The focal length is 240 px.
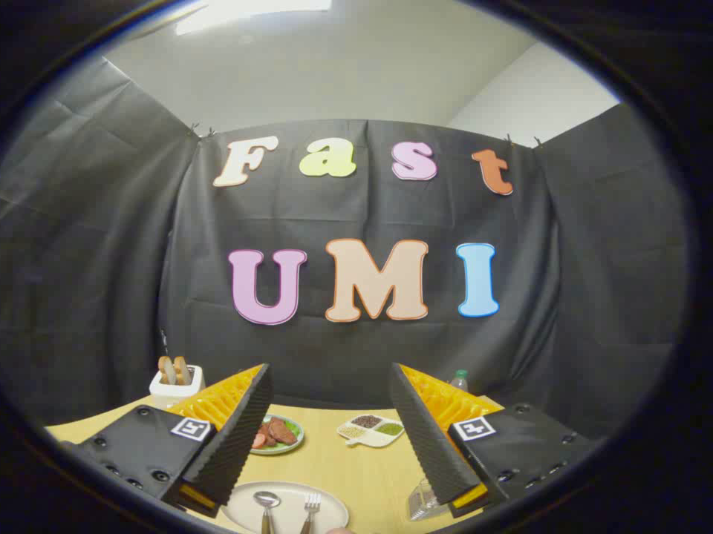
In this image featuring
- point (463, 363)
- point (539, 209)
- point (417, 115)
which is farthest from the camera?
point (417, 115)

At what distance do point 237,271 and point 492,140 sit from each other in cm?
139.9

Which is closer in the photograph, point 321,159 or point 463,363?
point 463,363

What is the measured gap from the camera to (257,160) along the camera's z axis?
0.91m

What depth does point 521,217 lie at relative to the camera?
34.11 inches

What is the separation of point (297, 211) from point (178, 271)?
554mm

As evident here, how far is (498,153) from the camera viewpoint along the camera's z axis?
93.5 centimetres

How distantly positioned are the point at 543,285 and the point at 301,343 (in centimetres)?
98.4

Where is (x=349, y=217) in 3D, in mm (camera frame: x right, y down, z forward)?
(-24, -205, 865)

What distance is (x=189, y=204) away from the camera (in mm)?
845

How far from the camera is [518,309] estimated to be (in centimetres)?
78.3

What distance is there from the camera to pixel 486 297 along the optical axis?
81.3 cm

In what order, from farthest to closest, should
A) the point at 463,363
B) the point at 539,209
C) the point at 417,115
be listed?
the point at 417,115, the point at 539,209, the point at 463,363

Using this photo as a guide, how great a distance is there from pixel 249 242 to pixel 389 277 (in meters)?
0.53

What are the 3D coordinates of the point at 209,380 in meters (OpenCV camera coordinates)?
(-0.573, 0.516, 0.733)

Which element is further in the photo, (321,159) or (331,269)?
(321,159)

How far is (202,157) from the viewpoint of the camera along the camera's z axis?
88.3 cm

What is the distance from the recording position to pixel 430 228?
0.86 metres

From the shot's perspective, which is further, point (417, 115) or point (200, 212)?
point (417, 115)

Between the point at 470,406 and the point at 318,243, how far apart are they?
2.637 feet

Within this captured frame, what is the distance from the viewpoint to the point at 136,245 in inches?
26.20

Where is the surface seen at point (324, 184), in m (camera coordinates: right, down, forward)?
(-0.120, -0.370, 0.889)

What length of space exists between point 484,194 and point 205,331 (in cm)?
129.0
